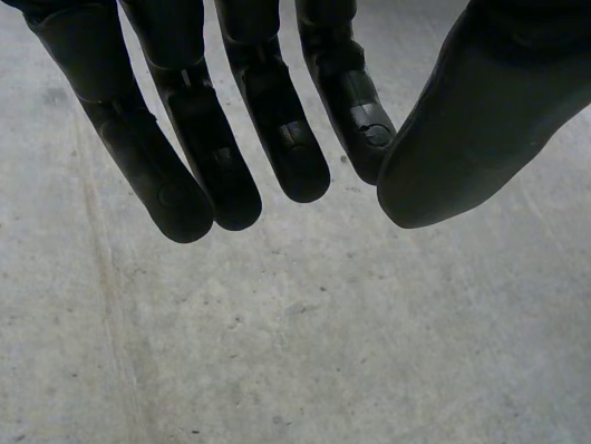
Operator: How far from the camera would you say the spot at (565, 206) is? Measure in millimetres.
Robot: 1317 mm
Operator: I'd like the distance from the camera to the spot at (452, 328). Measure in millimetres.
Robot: 917 mm
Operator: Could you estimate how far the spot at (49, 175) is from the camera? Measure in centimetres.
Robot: 72.9 cm
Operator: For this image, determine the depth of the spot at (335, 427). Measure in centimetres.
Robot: 71.6 cm
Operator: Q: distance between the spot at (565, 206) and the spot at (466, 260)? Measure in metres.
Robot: 0.529 m
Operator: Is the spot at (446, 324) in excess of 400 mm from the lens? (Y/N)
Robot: Y
